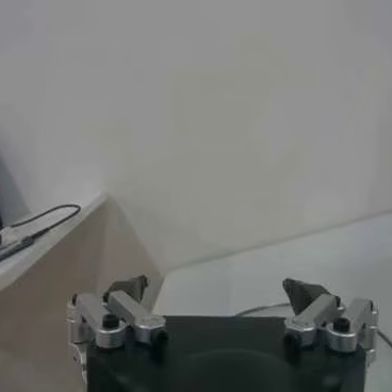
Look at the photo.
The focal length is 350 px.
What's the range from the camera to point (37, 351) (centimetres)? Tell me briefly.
90.0 cm from the camera.

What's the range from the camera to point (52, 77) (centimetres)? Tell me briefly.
67.7 cm from the camera.

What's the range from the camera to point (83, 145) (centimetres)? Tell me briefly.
71.0 cm from the camera.

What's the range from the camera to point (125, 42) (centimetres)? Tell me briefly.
63.9 cm from the camera.

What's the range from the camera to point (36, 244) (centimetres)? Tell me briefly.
48.7 cm from the camera.

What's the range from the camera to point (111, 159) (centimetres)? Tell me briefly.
71.0 cm from the camera.

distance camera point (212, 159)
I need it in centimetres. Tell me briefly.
Somewhere near 67.9 cm.

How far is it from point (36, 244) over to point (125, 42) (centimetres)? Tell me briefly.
Straight line: 39.0 cm.

